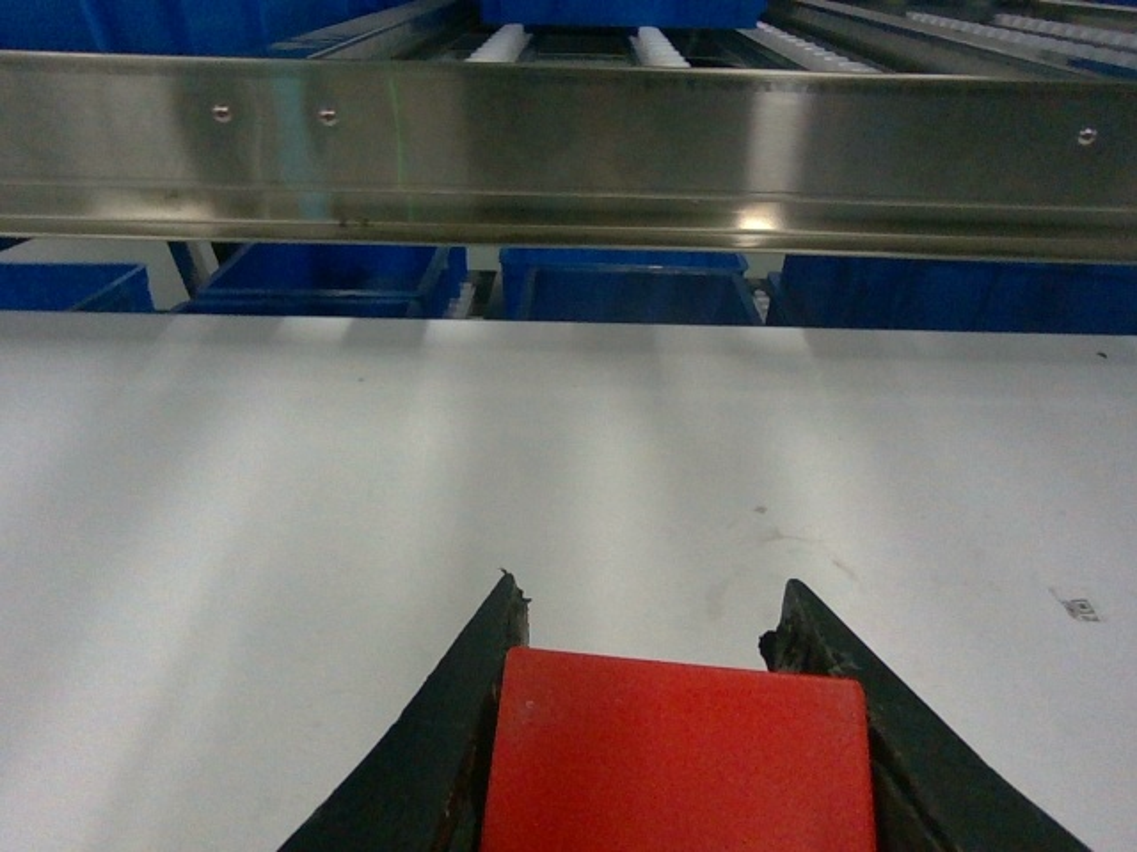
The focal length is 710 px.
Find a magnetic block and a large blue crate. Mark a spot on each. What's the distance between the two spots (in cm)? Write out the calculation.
Magnetic block: at (633, 755), depth ≈ 6.5 cm
Large blue crate: at (839, 306), depth ≈ 80.1 cm
Offset across the image ≈ 33.7 cm
Depth offset = 80.1 - 6.5 = 73.6 cm
Total distance = √(offset across the image² + depth offset²) = √(33.7² + 73.6²) = 80.9 cm
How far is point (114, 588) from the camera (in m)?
0.347
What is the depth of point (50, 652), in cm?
32.1
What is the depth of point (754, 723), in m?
0.067
